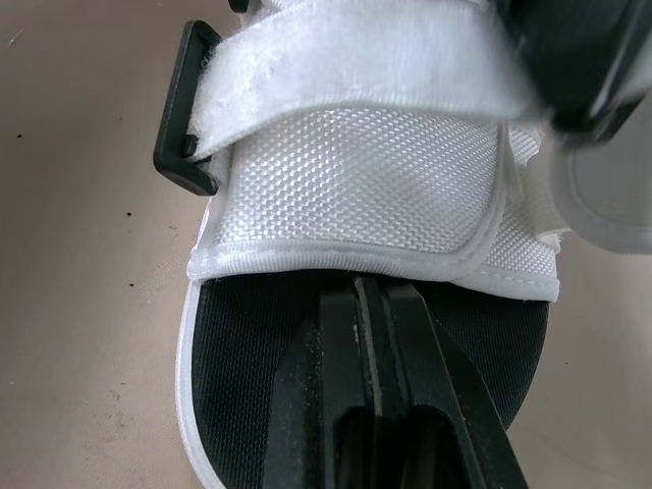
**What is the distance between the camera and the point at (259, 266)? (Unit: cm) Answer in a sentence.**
The camera is separated from the point at (259, 266) by 7.7 cm.

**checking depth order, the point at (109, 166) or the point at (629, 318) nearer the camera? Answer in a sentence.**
Out of the point at (109, 166) and the point at (629, 318), closest to the camera is the point at (109, 166).

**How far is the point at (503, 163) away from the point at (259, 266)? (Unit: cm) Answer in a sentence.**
A string stretched from the point at (503, 163) to the point at (259, 266) would measure 7.3 cm.

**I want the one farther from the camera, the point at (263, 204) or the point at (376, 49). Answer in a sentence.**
Between the point at (263, 204) and the point at (376, 49), the more distant from the lens is the point at (263, 204).

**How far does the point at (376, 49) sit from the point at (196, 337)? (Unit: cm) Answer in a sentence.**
A string stretched from the point at (196, 337) to the point at (376, 49) would measure 7.0 cm.

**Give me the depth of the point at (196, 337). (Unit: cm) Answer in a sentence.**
The distance between the lens and the point at (196, 337) is 9.0 cm.

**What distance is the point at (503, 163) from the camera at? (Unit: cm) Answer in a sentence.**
The camera sees the point at (503, 163) at a depth of 10.6 cm.

